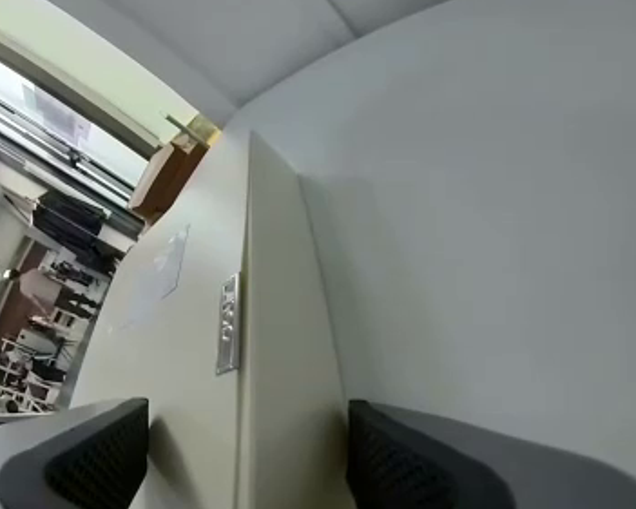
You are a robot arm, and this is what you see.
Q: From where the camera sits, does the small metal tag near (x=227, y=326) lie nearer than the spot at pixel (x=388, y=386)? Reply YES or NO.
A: YES.
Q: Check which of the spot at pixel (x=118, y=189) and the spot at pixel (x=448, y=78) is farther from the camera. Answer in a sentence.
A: I'd go with the spot at pixel (x=118, y=189).
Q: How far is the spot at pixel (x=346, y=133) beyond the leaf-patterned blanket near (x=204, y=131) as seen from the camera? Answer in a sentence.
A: I can't tell, because I don't see any leaf-patterned blanket.
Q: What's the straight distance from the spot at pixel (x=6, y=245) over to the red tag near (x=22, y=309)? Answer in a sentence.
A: I don't see the red tag anywhere in the frame.
